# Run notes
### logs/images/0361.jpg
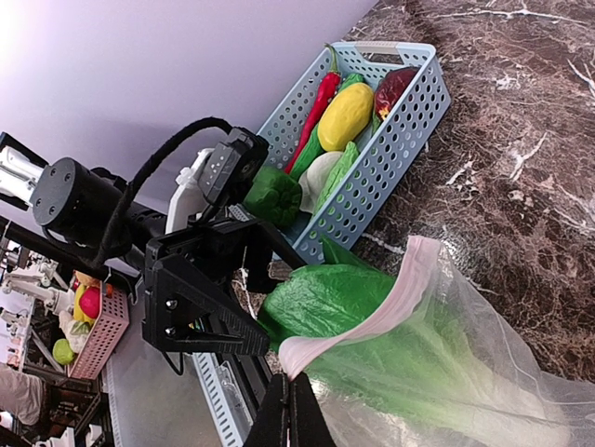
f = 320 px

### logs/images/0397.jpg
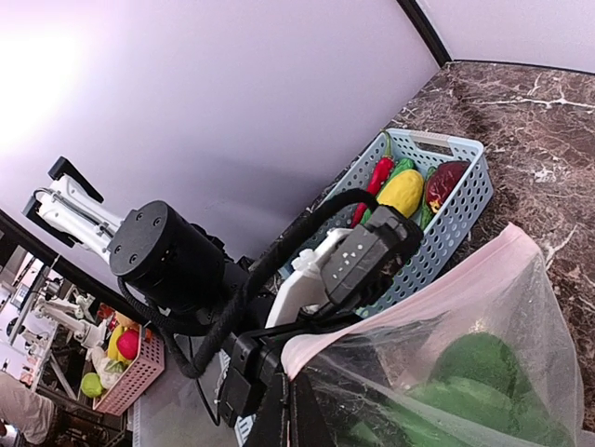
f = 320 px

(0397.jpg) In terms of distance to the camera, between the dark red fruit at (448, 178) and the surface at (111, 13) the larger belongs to the surface at (111, 13).
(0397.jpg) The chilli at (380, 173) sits 49.6 cm from the camera.
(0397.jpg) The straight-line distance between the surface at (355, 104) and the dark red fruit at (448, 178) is 39.8 cm.
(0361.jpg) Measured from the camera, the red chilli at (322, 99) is 45.0 cm away.
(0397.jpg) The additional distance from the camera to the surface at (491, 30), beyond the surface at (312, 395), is 41.0 cm.
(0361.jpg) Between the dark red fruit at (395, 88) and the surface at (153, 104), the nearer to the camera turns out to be the dark red fruit at (395, 88).
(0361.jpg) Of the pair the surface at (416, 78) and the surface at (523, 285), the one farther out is the surface at (416, 78).
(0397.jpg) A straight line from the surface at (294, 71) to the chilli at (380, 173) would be 30.4 cm long.
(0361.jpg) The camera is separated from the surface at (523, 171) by 25.5 cm.
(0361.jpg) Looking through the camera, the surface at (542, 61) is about 27.1 cm away.
